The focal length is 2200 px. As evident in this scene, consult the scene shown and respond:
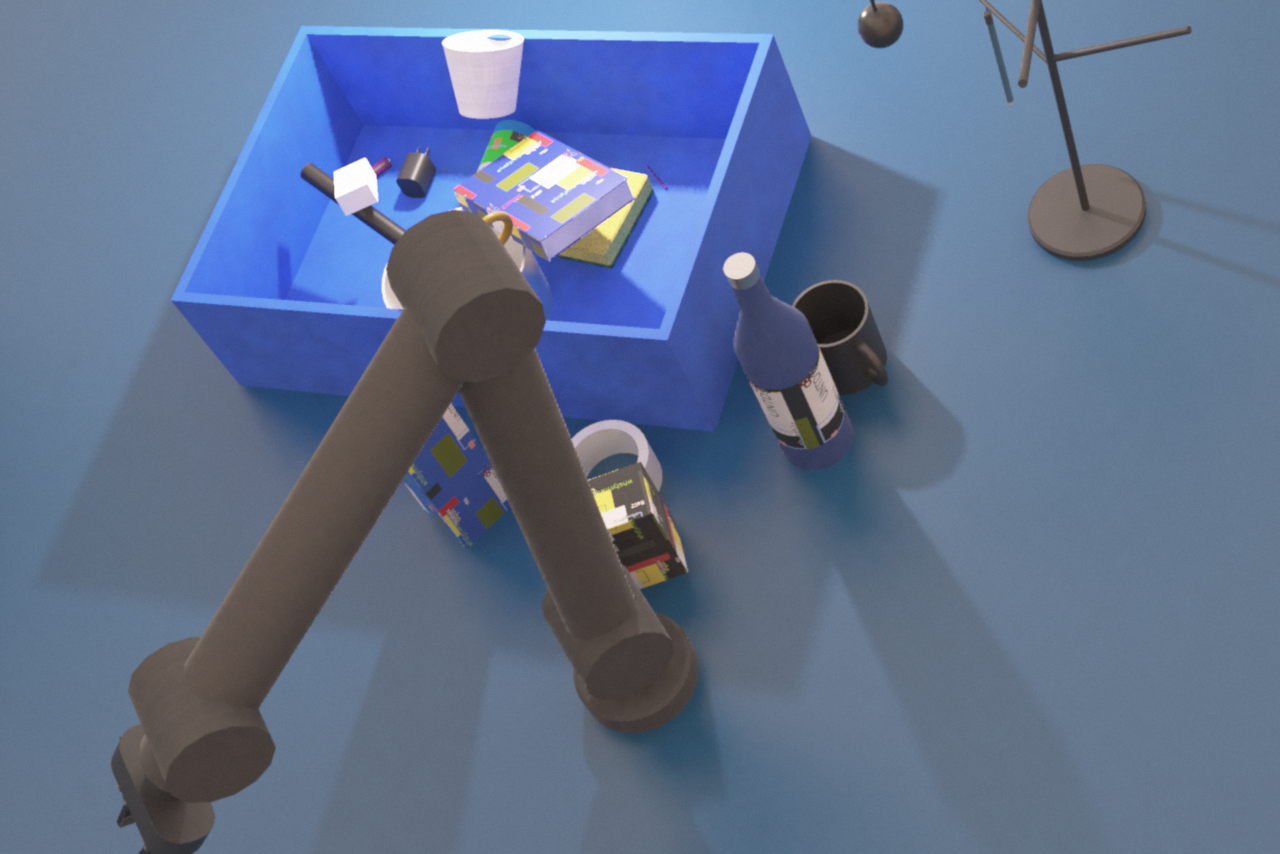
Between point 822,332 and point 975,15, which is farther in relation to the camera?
point 975,15

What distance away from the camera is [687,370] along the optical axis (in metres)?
2.23

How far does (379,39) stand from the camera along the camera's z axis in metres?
2.56

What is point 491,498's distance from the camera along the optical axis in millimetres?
2313

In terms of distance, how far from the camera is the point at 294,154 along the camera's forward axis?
259.8 centimetres

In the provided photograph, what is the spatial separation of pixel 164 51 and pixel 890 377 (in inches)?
46.95

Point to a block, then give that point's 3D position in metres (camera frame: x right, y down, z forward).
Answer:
[355, 186], at (-0.317, -0.268, 2.453)

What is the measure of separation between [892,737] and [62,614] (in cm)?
96.8

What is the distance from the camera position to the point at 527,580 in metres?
2.28

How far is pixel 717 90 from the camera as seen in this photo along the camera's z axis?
96.73 inches

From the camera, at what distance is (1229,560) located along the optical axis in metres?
2.05

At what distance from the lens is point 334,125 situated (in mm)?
2671

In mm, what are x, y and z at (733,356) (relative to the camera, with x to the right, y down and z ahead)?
(100, -75, 2342)

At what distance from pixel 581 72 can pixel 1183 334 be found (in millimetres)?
749

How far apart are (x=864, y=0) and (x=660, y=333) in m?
0.62

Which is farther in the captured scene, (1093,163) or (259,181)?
(259,181)

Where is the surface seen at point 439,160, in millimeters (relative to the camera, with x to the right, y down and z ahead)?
(-242, -322, 2656)

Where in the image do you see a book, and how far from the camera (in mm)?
(546, 194), 2382 mm
